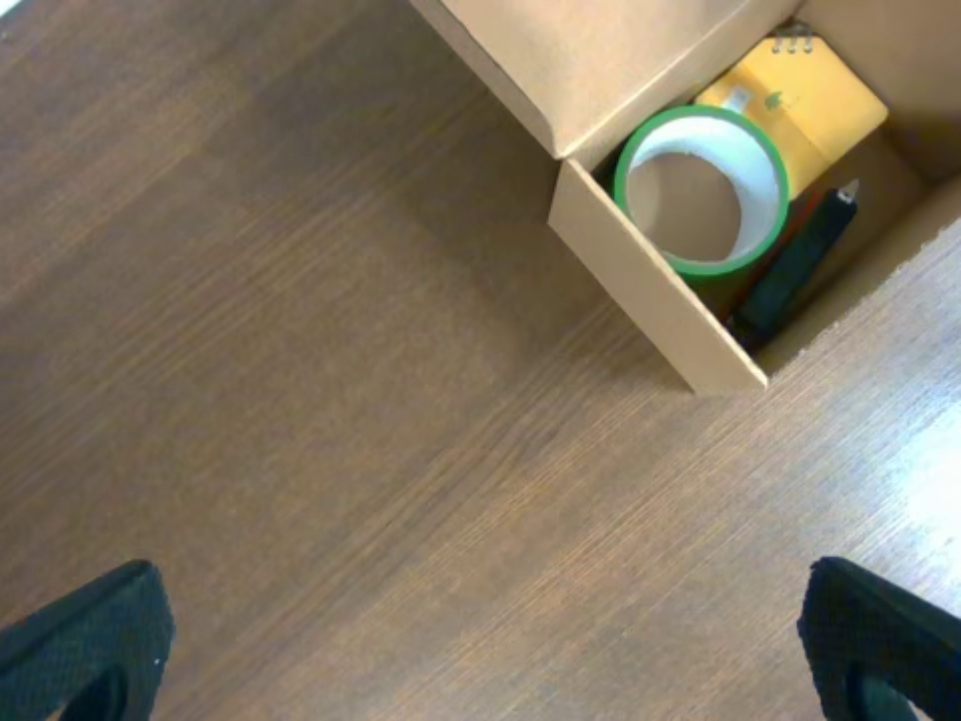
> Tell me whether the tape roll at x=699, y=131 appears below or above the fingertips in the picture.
above
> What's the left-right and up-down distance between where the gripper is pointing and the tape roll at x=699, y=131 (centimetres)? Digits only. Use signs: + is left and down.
[-11.1, -3.0]
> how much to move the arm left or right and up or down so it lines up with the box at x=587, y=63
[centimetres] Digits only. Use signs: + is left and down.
[-4.1, -6.5]
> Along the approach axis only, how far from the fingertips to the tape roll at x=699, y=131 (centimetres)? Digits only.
30.0
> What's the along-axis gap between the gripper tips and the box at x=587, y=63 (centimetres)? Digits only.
24.5
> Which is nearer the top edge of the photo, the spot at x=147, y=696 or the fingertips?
the fingertips
